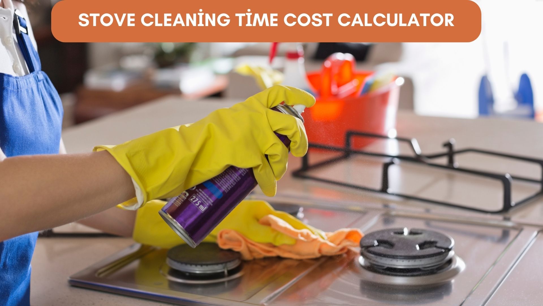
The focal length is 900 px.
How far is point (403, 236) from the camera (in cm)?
111.0
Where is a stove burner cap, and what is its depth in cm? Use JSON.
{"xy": [407, 248], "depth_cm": 107.4}
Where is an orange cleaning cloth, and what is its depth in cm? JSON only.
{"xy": [295, 250], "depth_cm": 111.4}
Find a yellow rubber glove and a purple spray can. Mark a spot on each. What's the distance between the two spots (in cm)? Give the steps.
Yellow rubber glove: at (217, 146), depth ~ 92.2 cm
Purple spray can: at (215, 196), depth ~ 93.5 cm
Gap across the image ~ 5.2 cm
Depth gap = 93.5 - 92.2 = 1.3 cm
Distance = sqrt(gap across the image**2 + depth gap**2) = sqrt(5.2**2 + 1.3**2) = 5.4 cm
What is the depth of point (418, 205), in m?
1.29
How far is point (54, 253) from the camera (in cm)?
117.4
